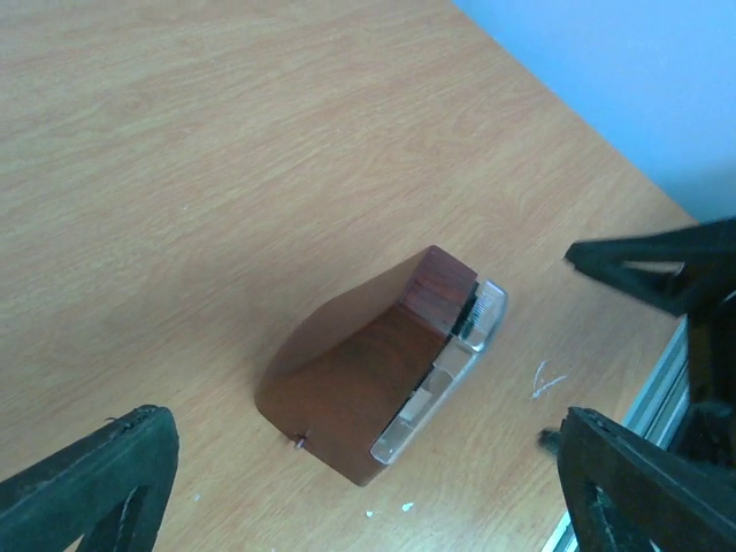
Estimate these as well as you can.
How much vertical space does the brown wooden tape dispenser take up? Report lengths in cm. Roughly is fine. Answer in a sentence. The brown wooden tape dispenser rises 20 cm from the table.
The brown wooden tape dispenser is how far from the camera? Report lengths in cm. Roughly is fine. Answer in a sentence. The depth of the brown wooden tape dispenser is 23 cm.
